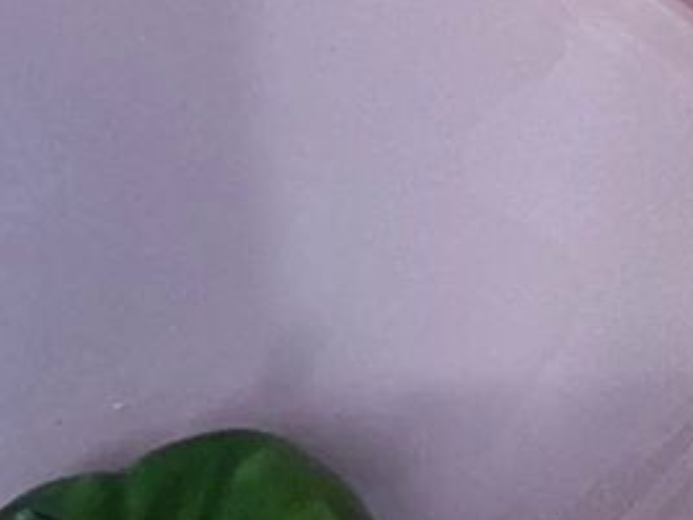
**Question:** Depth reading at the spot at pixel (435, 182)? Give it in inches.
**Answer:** 4.8 in

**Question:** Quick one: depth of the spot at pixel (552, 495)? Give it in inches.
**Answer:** 5.4 in

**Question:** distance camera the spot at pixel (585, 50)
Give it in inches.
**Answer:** 4.8 in

